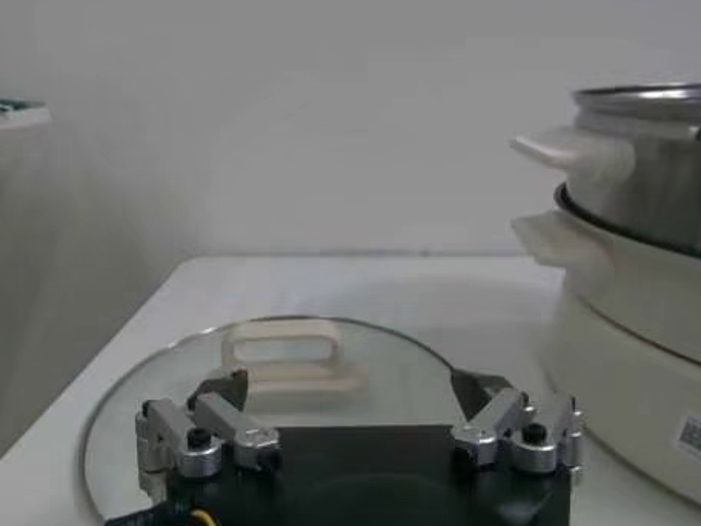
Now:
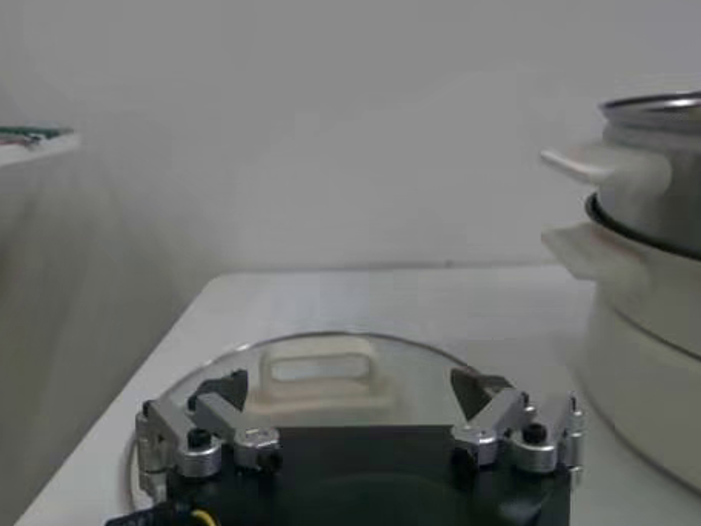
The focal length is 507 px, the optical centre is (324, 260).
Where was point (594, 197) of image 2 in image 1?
[563, 186]
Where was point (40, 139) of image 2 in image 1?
[7, 110]
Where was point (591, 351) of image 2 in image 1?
[556, 340]
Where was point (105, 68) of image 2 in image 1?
[79, 40]
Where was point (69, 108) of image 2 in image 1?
[41, 81]
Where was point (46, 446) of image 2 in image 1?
[13, 428]
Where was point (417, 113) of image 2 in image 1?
[397, 99]
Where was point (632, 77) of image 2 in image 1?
[611, 71]
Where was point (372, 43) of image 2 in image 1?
[354, 26]
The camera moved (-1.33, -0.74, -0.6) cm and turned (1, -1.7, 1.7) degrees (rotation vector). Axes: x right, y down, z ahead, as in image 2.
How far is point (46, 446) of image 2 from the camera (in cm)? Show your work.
Match in image 1: (13, 428)
Lens distortion: small
With the camera's turn undone = (13, 428) rotated by (-1, 1.7, -1.7) degrees = (37, 444)
Shift in x = 37 - 46 = -9 px, too small to triangulate
Estimated depth ≈ 86.1 cm
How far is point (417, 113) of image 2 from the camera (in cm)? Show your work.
Match in image 1: (397, 99)
Lens distortion: small
With the camera's turn undone = (397, 99) rotated by (-1, 1.7, -1.7) degrees = (407, 106)
Shift in x = 407 - 417 = -10 px
Pixels from centre = 407 - 324 = 83 px
Depth = (focal length · move right - pixels from centre · move ahead) / shift = (507 · (-1.33) - 83 · (-0.6)) / (-10) = (-674.31 - (-49.8)) / (-10) = -624.51 / (-10) = 62.5 cm
